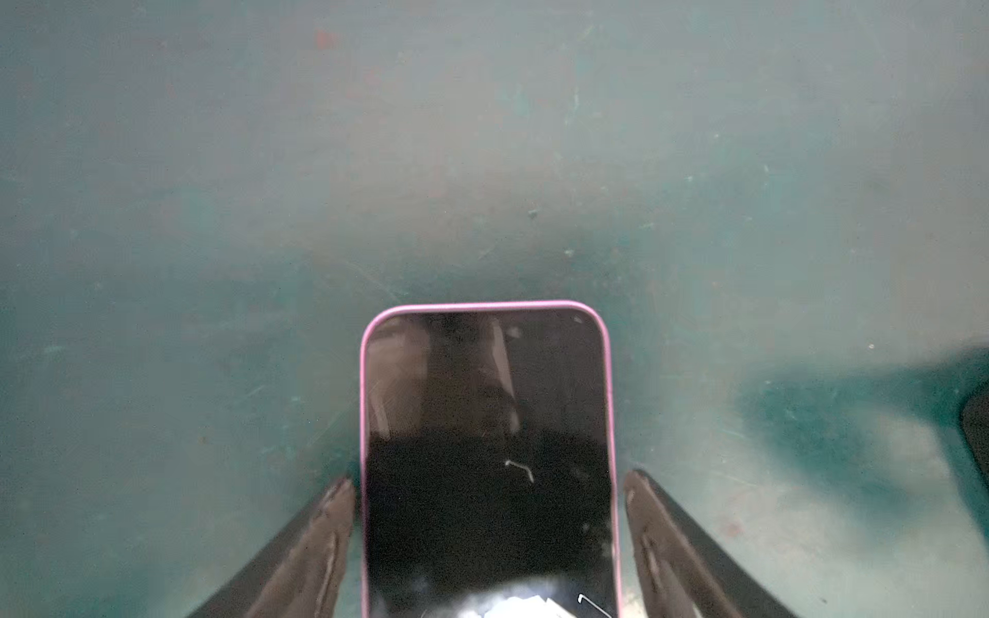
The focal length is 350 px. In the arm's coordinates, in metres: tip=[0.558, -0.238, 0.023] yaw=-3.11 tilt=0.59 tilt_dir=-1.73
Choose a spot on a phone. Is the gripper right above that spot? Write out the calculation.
Phone: pixel (485, 408)
Where the gripper would land: (481, 485)
Error right in the image ≈ 0.002 m
Error up in the image ≈ 0.020 m
Image right, in the arm's axes = (cos(yaw), sin(yaw)) = (cos(-3.11), sin(-3.11)) = (-1.000, -0.032)
Image up, in the arm's axes = (-sin(yaw), cos(yaw)) = (0.032, -1.000)
Move = error right * image right + error up * image up = 0.002 * (-1.000, -0.032) + 0.020 * (0.032, -1.000) = (-0.001, -0.020) m
Target = tip + move = (0.558, -0.238) + (-0.001, -0.020) = (0.557, -0.258) m
Distance to move = sqrt((-0.001)^2 + (-0.020)^2) = 0.02002 m
Lined up (within 0.02 m)? 0.02002 >= 0.02, so no
